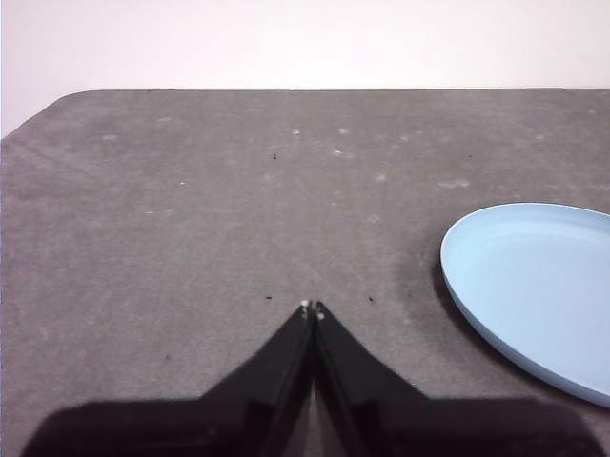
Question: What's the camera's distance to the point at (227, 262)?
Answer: around 0.343 m

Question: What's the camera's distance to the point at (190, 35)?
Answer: around 0.696 m

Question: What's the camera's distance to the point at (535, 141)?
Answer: around 0.566 m

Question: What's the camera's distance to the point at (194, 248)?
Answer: around 0.357 m

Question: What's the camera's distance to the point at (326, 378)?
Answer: around 0.096 m

